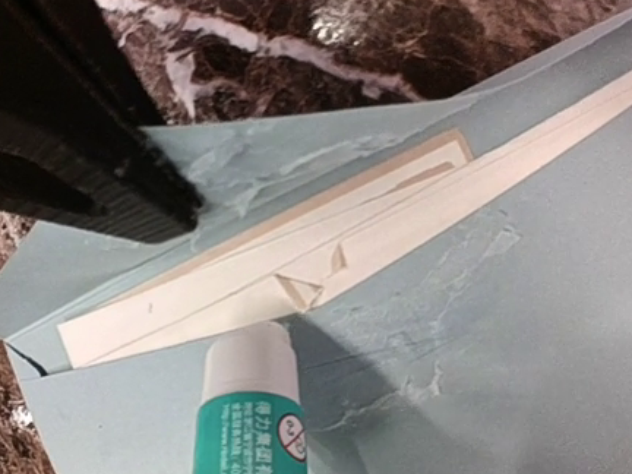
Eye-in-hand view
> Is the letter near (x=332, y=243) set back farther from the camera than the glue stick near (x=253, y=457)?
Yes
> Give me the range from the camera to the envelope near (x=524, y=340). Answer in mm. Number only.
103
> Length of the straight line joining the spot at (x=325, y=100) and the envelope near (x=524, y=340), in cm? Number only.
7.1
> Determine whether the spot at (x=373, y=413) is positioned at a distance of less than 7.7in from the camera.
Yes
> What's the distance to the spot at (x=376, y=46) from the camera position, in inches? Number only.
4.4
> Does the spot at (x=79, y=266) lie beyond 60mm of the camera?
Yes
